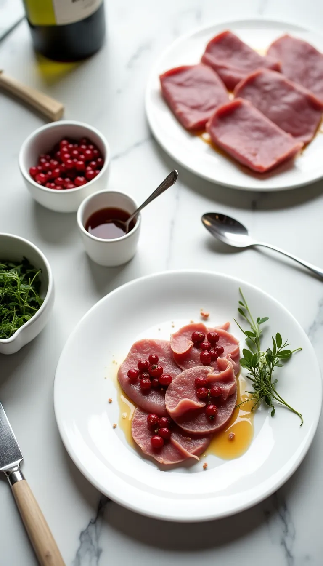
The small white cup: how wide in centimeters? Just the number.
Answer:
6.0
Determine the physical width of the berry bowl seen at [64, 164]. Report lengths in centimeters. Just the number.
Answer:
9.8
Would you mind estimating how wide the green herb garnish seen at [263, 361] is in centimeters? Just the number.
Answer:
5.6
